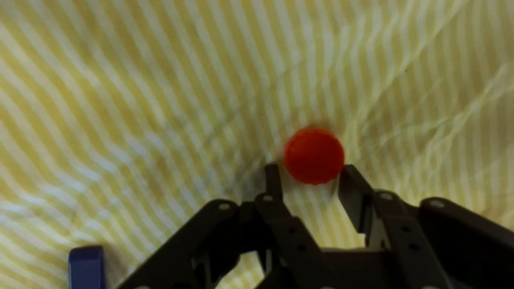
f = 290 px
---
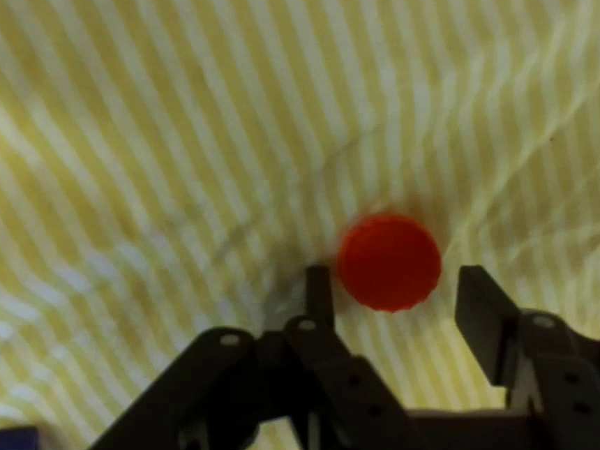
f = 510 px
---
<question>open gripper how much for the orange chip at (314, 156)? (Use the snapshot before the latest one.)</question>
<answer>Just about 0.035 metres.</answer>
